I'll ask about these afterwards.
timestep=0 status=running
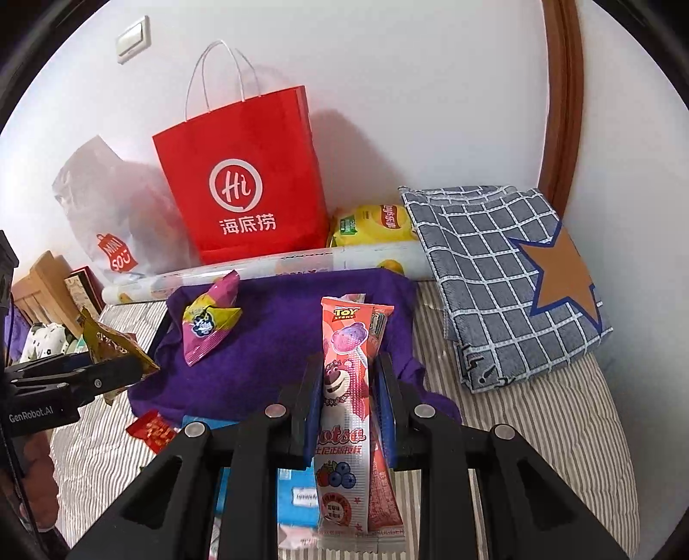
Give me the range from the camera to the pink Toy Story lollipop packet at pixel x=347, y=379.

3.8 inches

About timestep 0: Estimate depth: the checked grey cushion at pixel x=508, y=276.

12.3 inches

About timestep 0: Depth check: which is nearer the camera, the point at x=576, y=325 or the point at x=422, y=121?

the point at x=576, y=325

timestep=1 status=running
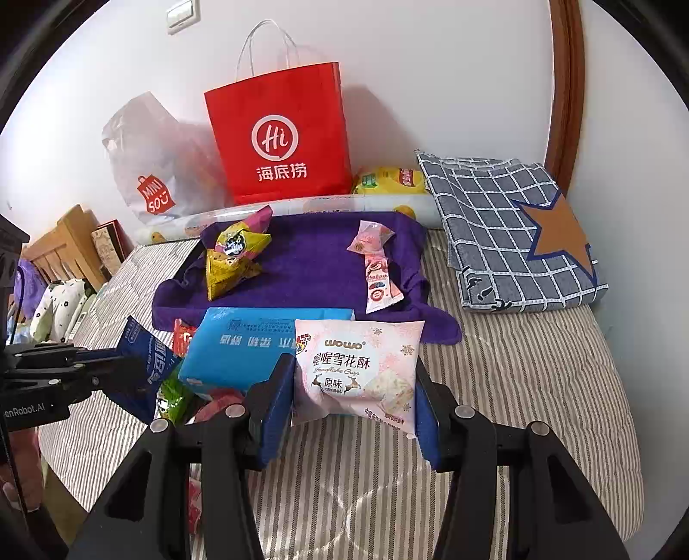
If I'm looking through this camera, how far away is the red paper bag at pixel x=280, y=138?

14.6 inches

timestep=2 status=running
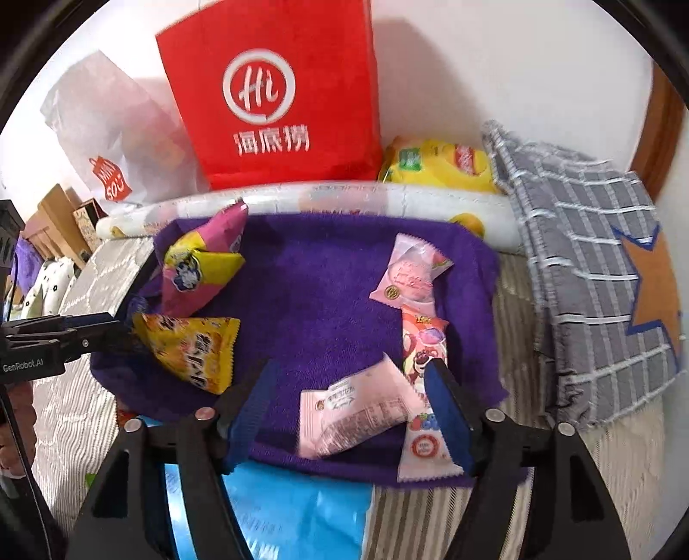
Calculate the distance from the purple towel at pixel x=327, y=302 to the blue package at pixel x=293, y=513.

6.3 inches

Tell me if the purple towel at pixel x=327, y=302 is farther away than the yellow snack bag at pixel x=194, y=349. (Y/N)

Y

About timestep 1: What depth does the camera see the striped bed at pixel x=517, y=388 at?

8.7 inches

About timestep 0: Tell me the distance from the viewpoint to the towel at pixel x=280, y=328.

13.1 inches

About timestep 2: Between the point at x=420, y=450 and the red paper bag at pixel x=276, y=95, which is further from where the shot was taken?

the red paper bag at pixel x=276, y=95

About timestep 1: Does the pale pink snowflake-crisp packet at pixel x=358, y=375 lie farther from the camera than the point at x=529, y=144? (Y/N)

N

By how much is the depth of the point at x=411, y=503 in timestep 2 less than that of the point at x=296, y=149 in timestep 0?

6.3 inches

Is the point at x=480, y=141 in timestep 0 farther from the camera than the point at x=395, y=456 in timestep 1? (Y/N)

Y

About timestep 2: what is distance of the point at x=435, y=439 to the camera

4.6 inches

